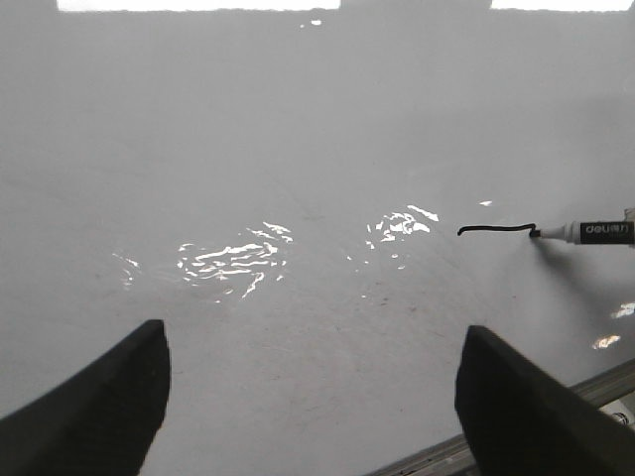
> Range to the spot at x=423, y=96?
Roughly 0.293 m from the viewpoint.
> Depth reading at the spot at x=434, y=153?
It's roughly 0.295 m from the lens.
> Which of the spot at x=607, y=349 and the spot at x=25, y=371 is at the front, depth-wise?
The spot at x=25, y=371 is in front.
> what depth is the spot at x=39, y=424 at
The camera is 0.070 m from the spot at x=39, y=424.
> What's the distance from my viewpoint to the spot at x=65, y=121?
Looks like 0.210 m.
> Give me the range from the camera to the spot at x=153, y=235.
Its depth is about 0.224 m.
